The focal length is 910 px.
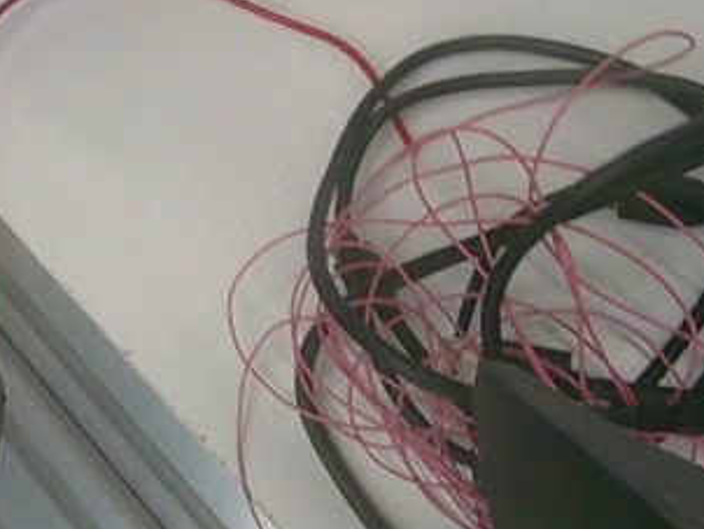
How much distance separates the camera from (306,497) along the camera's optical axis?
1.025 ft

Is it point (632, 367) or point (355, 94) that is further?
point (355, 94)

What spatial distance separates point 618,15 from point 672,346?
118mm

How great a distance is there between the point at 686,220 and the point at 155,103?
20.1 centimetres

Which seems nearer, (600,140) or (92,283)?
(600,140)

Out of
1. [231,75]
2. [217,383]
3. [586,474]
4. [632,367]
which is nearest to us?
[586,474]

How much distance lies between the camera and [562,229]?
0.315 meters

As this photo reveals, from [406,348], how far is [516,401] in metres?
0.180

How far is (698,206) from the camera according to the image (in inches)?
11.81

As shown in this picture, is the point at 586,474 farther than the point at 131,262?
No

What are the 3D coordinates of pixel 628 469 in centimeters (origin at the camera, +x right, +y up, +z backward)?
(3.0, -2.2, -10.1)

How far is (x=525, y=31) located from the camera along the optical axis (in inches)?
13.20

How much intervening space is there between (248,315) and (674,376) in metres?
0.144

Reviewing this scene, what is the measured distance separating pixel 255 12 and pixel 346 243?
0.348 feet

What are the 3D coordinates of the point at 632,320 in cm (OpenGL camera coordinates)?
(9.0, -1.8, -30.4)

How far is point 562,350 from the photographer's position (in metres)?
0.296

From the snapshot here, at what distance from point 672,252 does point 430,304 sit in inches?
3.13

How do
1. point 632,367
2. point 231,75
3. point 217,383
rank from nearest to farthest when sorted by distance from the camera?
point 632,367 < point 217,383 < point 231,75

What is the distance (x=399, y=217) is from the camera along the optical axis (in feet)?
1.075

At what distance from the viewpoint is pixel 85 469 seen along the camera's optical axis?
33.1cm

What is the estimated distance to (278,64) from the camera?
353mm

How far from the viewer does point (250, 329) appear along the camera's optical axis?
33.0 cm

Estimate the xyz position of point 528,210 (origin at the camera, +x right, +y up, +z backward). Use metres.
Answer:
(0.057, 0.018, -0.304)
